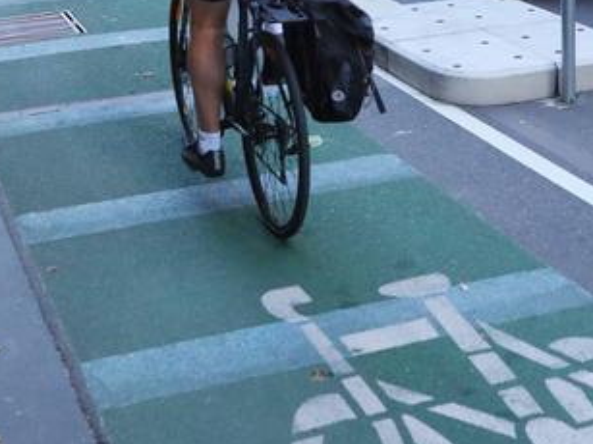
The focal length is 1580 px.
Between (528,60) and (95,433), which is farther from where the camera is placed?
(528,60)

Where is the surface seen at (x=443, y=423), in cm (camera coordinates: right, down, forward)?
(42, 57, 451)

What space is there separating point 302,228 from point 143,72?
2.93m

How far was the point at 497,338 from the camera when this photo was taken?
16.6ft

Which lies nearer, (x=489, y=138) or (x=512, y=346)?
(x=512, y=346)

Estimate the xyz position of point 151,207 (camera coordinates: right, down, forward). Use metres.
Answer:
(-0.59, -0.06, 6.55)

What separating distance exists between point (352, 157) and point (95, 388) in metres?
2.59

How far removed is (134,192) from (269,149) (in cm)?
98

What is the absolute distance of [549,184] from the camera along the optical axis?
262 inches

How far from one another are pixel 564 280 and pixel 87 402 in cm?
177

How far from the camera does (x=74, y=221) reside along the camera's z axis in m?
6.44

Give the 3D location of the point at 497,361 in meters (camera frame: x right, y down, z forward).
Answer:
(0.62, 0.43, 4.89)

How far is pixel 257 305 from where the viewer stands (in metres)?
5.46

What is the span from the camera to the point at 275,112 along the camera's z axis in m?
5.85

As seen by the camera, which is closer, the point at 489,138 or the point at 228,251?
the point at 228,251

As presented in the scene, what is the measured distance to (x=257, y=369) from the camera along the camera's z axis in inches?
195

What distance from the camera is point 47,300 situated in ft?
18.4

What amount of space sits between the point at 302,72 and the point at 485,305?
1.06 meters

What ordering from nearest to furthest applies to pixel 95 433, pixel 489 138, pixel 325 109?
pixel 95 433
pixel 325 109
pixel 489 138

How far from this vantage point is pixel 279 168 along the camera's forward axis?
5949mm

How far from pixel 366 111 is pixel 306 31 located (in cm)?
248

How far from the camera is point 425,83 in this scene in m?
8.18

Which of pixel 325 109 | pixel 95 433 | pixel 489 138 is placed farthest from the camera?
pixel 489 138
